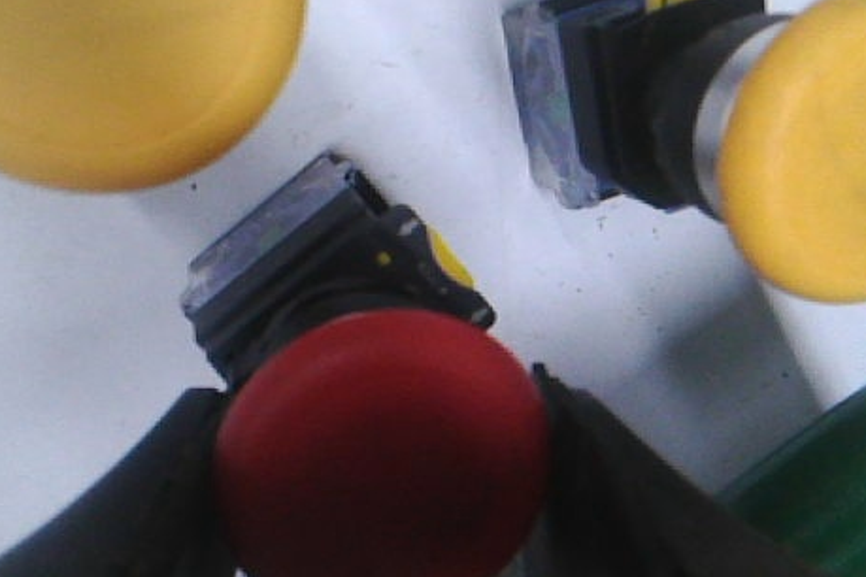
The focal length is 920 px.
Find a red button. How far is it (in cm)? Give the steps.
Position in the image: (383, 457)
Edge pixels: (216, 467), (546, 467)
Span in pixels = 546 - 216 = 330 px
True span ≈ 3.8 cm
Depth = focal length × true span / span in pixels = 920 × 3.8 / 330 = 10.6 cm
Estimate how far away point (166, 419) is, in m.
0.112
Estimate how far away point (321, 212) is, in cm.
13.8
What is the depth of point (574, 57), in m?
0.147
